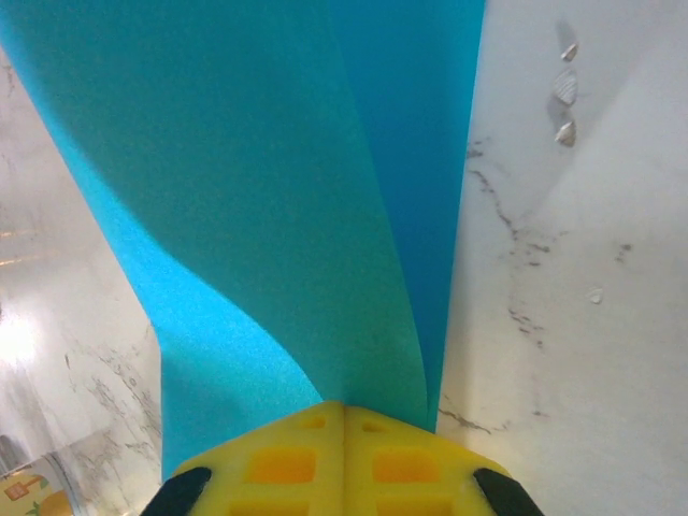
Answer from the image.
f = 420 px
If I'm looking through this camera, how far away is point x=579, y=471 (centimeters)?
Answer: Point x=579, y=471 sits about 6.3 cm away.
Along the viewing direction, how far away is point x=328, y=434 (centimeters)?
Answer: Roughly 7.4 cm from the viewpoint.
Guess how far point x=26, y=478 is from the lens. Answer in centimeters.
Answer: Maybe 26.7 cm.
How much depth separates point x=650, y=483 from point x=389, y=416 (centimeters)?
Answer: It's 2.5 cm deeper.
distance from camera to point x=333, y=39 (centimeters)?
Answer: Maybe 7.0 cm.
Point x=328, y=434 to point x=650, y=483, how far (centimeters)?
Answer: Around 4.8 cm, point to point.
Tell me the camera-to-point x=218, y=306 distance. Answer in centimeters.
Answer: It's about 11.4 cm away.
